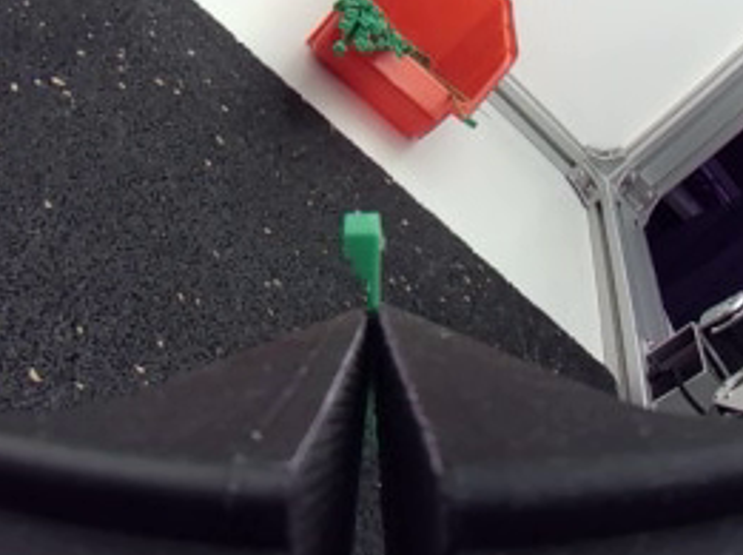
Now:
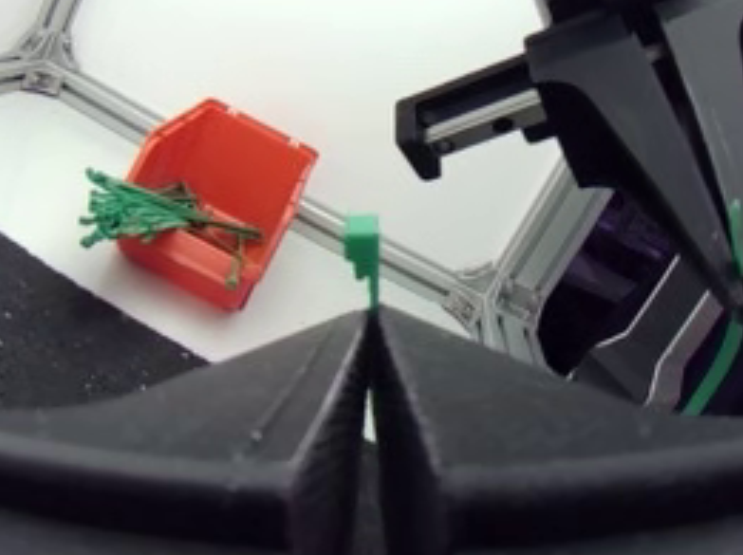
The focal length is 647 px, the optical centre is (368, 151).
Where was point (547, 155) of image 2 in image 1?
[703, 64]
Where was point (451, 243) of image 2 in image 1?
[591, 118]
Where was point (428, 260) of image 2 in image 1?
[566, 129]
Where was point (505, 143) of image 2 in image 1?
[669, 40]
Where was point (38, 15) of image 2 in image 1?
out of view
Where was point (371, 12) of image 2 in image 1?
out of view
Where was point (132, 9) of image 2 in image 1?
out of view
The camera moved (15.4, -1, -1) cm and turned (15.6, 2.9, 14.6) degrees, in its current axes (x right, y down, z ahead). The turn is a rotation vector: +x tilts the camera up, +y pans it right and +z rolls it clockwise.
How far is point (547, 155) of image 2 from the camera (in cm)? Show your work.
In image 1: (703, 64)
Lens distortion: too large to triangulate
Depth: about 81.7 cm
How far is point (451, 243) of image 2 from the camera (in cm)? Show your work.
In image 1: (591, 118)
Lens distortion: too large to triangulate
Depth: about 85.1 cm
